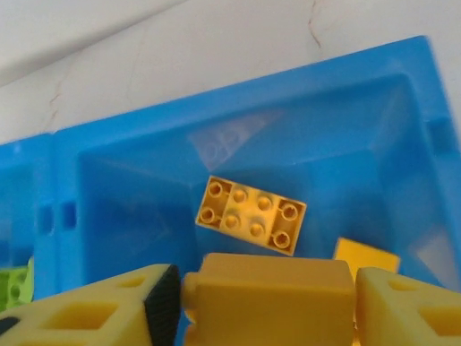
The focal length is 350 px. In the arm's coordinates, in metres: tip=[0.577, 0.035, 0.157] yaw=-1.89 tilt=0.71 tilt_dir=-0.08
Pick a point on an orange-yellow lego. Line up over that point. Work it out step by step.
Orange-yellow lego: at (268, 310)
Going straight down, the gripper lands at: (266, 282)
Offset right in the picture ≈ 0.002 m
Offset up in the picture ≈ -0.006 m
Picture right, in the arm's axes = (cos(yaw), sin(yaw)) = (cos(-1.89), sin(-1.89)) = (-0.314, -0.949)
Picture up, in the arm's axes = (-sin(yaw), cos(yaw)) = (0.949, -0.314)
Move = offset right · picture right + offset up · picture up = 0.002 · (-0.314, -0.949) + (-0.006) · (0.949, -0.314) = (-0.006, 0.000) m
New position = tip + move = (0.577, 0.035) + (-0.006, 0.000) = (0.571, 0.035) m
Length of the move = √((-0.006)² + 0.000²) = 0.006 m
Already lined up (within 0.02 m)? 0.006 < 0.02, so yes
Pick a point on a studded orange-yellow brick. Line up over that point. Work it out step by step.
Studded orange-yellow brick: at (250, 215)
Going straight down, the gripper lands at: (266, 282)
Offset right in the picture ≈ -0.032 m
Offset up in the picture ≈ 0.023 m
Picture right, in the arm's axes = (cos(yaw), sin(yaw)) = (cos(-1.89), sin(-1.89)) = (-0.314, -0.949)
Picture up, in the arm's axes = (-sin(yaw), cos(yaw)) = (0.949, -0.314)
Move = offset right · picture right + offset up · picture up = -0.032 · (-0.314, -0.949) + 0.023 · (0.949, -0.314) = (0.032, 0.023) m
New position = tip + move = (0.577, 0.035) + (0.032, 0.023) = (0.609, 0.058) m
Length of the move = √(0.032² + 0.023²) = 0.039 m
Already lined up (within 0.02 m)? 0.039 ≥ 0.02, so no
